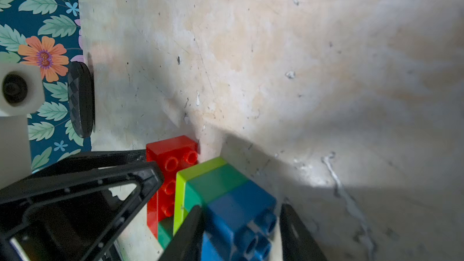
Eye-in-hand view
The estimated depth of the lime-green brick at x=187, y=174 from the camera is 11.0 cm.
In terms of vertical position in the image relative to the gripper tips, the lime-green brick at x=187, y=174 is further up.
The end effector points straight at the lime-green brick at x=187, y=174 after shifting 2.8 cm to the left and 0.6 cm up.
